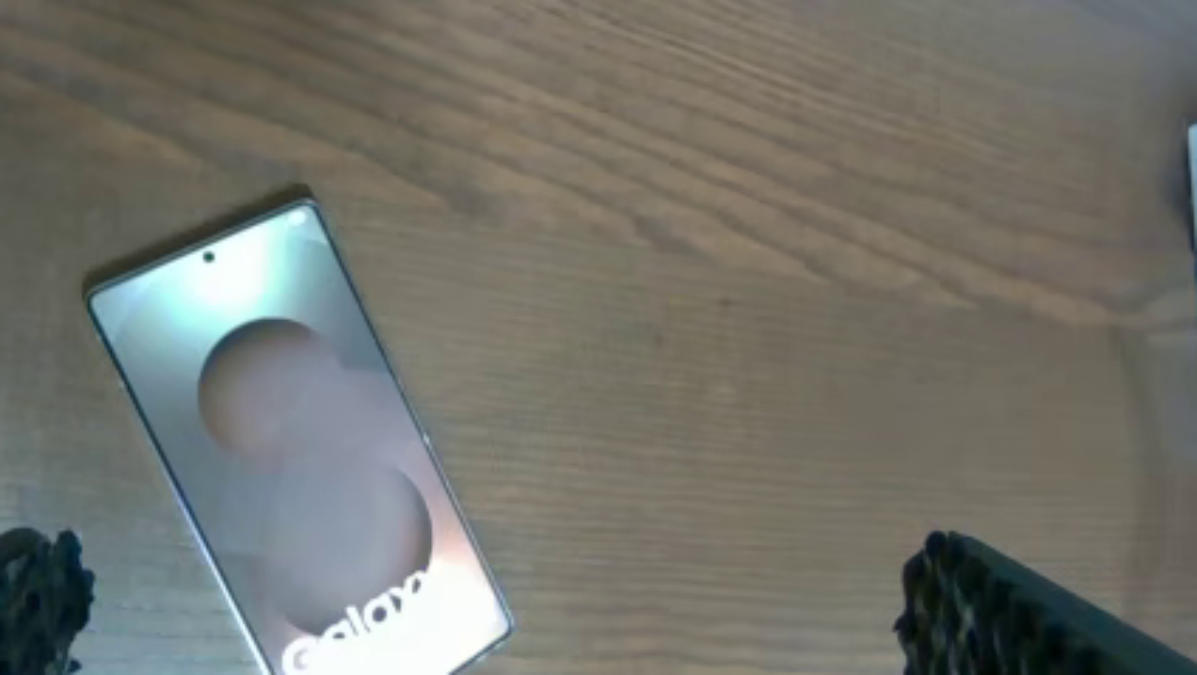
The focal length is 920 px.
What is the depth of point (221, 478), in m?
0.279
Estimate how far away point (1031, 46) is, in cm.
51.0
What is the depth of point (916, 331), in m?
0.436
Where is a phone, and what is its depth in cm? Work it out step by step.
Location: (292, 441)
Edges: (196, 530), (418, 424)
Size in the image = √((418 − 196)² + (530 − 424)²) = 246 px
Actual size ≈ 7.6 cm
Depth = focal length × actual size ÷ size in the image = 920 × 7.6 ÷ 246 = 28.4 cm
